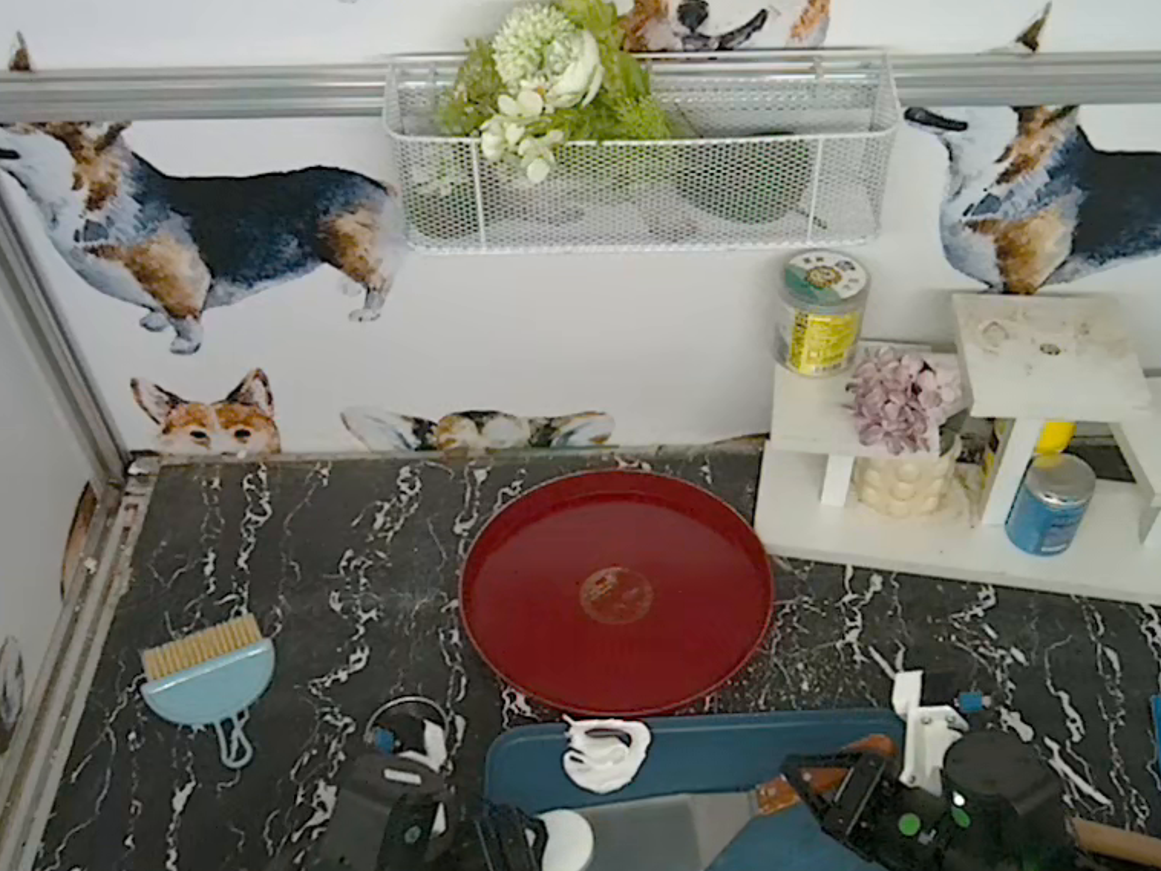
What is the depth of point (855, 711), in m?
1.035
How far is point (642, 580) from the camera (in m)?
1.121
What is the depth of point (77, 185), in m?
1.020
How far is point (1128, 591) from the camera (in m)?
1.118
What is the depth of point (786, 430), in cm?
104.0
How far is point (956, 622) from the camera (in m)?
1.097
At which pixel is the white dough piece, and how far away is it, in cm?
(602, 755), 98.6 cm
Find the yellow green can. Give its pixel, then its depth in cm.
(821, 296), 103.1 cm
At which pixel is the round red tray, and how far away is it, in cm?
(616, 591), 111.9 cm
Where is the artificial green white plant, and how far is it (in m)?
(547, 74), 0.807 m
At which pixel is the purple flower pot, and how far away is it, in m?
(909, 407), 0.967 m
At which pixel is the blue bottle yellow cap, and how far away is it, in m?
(1049, 504), 1.078 m
